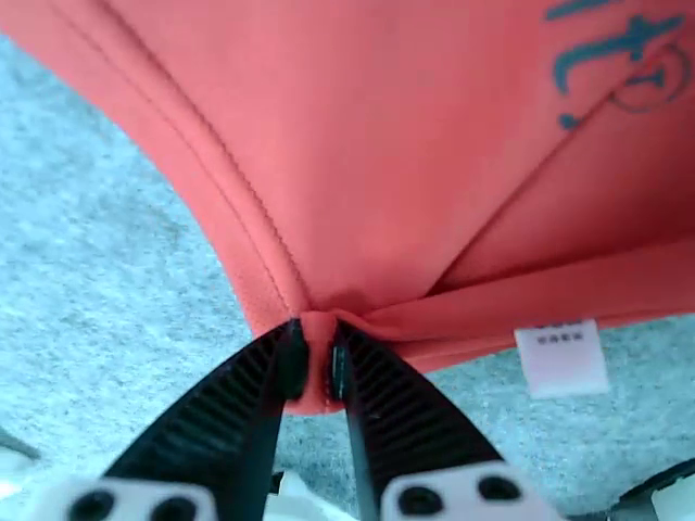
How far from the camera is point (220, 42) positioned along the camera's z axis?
0.092 metres

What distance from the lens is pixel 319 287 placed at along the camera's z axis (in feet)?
0.429

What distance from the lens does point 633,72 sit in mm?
90

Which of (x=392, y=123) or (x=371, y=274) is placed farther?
(x=371, y=274)

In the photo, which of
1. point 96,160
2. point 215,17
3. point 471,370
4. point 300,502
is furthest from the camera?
point 300,502

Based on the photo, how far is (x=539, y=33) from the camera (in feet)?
0.285

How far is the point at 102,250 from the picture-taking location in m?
0.139

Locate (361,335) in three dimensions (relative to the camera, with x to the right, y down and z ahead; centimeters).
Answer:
(0.7, 2.0, 12.3)

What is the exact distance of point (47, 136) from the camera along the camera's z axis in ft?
0.375

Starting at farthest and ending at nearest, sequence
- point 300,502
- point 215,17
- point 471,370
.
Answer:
point 300,502
point 471,370
point 215,17

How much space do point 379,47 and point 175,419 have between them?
7.8cm

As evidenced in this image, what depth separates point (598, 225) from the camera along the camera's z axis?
0.112 meters

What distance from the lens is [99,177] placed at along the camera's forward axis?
121 mm

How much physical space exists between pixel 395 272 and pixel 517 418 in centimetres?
9.3

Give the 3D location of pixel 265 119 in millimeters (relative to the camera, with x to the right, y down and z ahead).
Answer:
(-14, -28, 102)

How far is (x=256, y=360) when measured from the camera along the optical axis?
0.368 feet

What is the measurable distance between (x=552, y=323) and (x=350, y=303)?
0.167 ft

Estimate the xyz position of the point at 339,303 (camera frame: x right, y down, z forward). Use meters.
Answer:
(0.001, 0.013, 0.134)

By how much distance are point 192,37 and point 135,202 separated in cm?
4.9

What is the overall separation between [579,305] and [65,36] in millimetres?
125

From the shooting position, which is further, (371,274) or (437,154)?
(371,274)

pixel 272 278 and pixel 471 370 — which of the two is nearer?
pixel 272 278

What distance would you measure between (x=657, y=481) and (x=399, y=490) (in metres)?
0.183
